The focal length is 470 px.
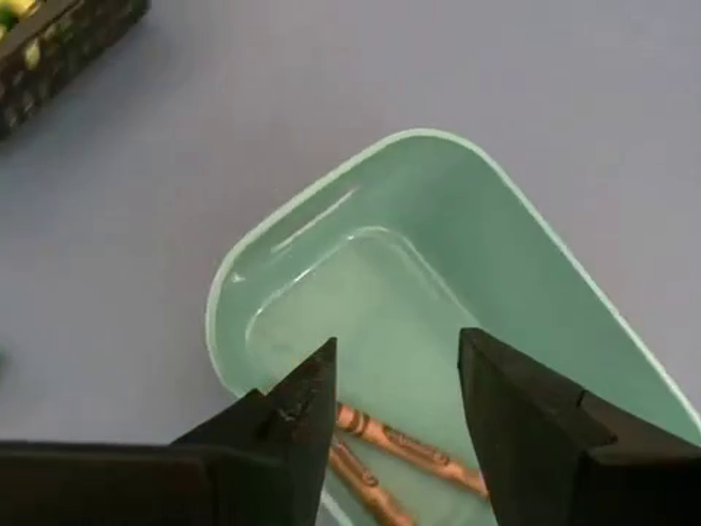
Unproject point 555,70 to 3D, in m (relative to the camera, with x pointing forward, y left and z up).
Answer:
(0.258, -0.111, 0.104)

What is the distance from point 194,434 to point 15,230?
139 millimetres

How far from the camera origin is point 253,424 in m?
0.062

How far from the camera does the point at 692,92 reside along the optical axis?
0.292m

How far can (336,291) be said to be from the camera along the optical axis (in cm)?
18.7

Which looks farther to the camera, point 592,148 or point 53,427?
point 592,148

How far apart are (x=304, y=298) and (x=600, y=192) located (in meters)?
0.171

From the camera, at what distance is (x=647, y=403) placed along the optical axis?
160 mm

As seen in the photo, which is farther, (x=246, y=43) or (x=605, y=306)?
(x=246, y=43)

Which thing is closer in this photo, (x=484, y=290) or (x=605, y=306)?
(x=605, y=306)

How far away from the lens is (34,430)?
0.483 feet

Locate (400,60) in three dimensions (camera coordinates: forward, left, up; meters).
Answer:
(0.225, -0.024, 0.096)

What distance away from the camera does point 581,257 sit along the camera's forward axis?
0.235 metres

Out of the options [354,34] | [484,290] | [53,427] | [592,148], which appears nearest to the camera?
[53,427]

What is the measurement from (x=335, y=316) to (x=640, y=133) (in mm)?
211

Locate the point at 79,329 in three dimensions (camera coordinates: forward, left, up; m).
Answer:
(0.157, 0.092, -0.023)

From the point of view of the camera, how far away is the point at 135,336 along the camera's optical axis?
0.533 feet

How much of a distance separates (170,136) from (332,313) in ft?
0.305

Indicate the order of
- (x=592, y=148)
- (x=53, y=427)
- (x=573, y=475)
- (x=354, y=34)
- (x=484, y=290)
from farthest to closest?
(x=592, y=148) > (x=354, y=34) > (x=484, y=290) > (x=53, y=427) > (x=573, y=475)

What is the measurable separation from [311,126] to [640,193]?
0.604 feet

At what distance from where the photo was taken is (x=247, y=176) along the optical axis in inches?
7.42

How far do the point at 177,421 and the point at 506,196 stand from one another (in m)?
0.133

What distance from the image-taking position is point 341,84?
21.2 centimetres
